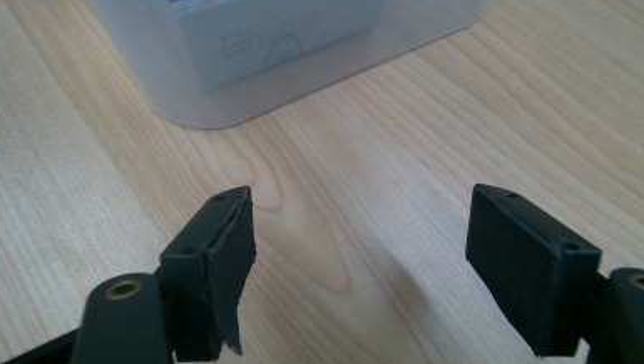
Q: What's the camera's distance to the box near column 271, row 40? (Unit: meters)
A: Roughly 0.136m.
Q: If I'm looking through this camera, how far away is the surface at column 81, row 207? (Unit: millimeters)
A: Roughly 124mm.
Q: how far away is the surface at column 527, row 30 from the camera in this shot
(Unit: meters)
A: Roughly 0.181m.
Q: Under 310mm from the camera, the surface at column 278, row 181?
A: Yes.
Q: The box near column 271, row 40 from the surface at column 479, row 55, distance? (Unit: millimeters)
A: Roughly 100mm.
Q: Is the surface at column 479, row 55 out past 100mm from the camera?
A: Yes.
